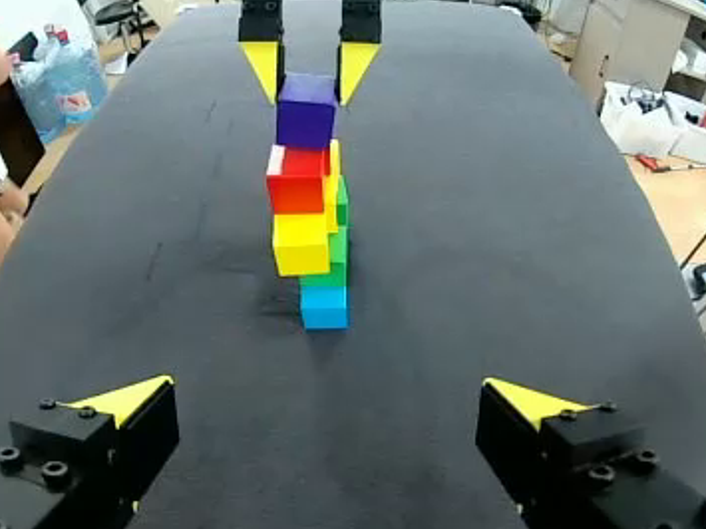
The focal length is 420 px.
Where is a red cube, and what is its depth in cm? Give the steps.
Location: (295, 172)
Endpoints: (294, 213), (299, 150)
Span in the image = √((299 − 294)² + (213 − 150)²) = 63 px
Physical span ≈ 3.6 cm
Depth = focal length × physical span ÷ span in the image = 420 × 3.6 ÷ 63 = 24.0 cm
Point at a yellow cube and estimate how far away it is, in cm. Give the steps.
Location: (299, 233)
Endpoints: (299, 216), (302, 276)
Span in the image = √((302 − 299)² + (276 − 216)²) = 60 px
Physical span ≈ 3.5 cm
Depth = focal length × physical span ÷ span in the image = 420 × 3.5 ÷ 60 = 24.5 cm
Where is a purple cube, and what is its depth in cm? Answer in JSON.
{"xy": [309, 104], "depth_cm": 20.7}
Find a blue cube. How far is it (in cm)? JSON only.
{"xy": [327, 311], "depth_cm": 27.6}
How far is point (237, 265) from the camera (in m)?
0.33
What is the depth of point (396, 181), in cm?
38.7
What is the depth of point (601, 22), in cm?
155.1
